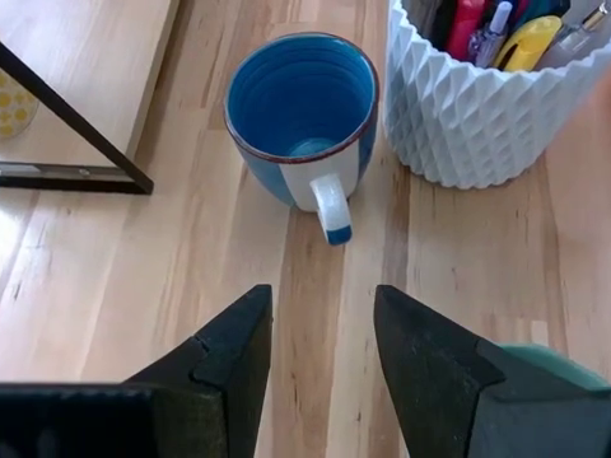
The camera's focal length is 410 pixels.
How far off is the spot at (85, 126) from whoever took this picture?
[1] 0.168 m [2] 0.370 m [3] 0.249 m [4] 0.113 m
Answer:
[3]
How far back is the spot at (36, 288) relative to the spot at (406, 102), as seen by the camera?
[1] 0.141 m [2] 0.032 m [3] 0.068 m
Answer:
[3]
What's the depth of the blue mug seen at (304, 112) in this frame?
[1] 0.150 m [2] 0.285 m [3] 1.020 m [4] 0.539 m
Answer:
[2]
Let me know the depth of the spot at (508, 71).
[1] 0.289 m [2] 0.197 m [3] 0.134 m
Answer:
[2]
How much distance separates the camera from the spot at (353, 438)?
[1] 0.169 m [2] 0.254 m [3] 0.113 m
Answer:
[2]
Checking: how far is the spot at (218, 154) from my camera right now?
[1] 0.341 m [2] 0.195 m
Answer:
[1]
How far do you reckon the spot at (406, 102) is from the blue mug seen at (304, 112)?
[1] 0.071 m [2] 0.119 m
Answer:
[1]
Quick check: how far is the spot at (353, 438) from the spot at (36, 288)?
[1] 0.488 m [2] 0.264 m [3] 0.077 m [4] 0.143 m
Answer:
[2]
